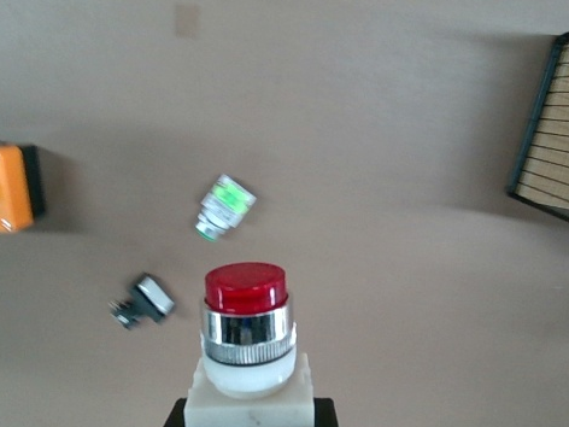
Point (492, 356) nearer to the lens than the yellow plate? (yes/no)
I can't tell, because I don't see any yellow plate.
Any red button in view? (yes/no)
Yes
